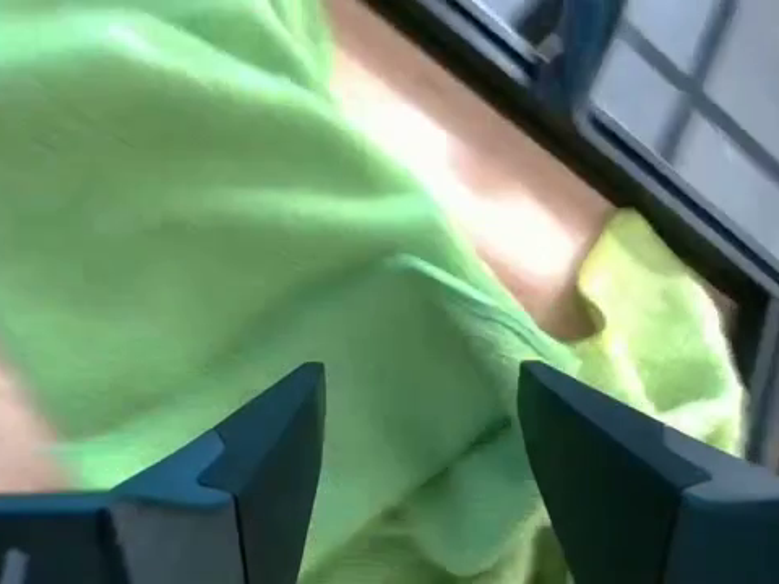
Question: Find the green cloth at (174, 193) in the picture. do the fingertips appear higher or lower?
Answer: lower

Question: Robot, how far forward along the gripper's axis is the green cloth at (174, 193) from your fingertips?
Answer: 0.073 m

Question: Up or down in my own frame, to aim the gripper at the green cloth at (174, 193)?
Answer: up

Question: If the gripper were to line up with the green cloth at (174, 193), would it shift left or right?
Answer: left

